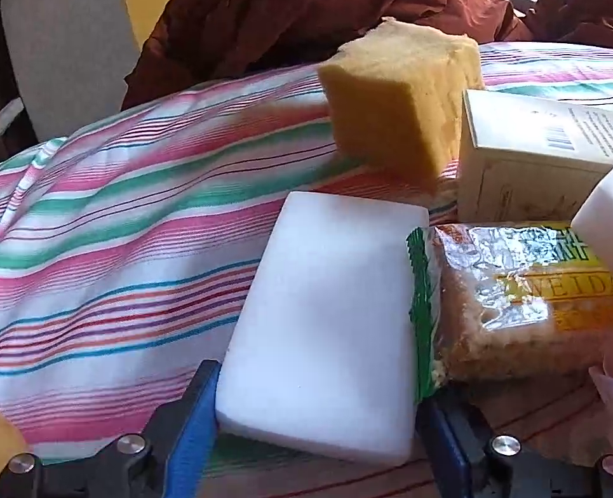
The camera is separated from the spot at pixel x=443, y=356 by 10 cm.
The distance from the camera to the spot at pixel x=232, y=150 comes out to 24 cm.
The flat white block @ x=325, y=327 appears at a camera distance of 12 cm.
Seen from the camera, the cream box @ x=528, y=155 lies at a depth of 12 cm.
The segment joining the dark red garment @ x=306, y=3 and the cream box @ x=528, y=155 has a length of 23 cm.
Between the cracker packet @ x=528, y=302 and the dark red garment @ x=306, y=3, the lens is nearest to the cracker packet.
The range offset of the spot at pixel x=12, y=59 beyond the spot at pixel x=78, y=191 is 47 cm.
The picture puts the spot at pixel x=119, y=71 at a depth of 77 cm.
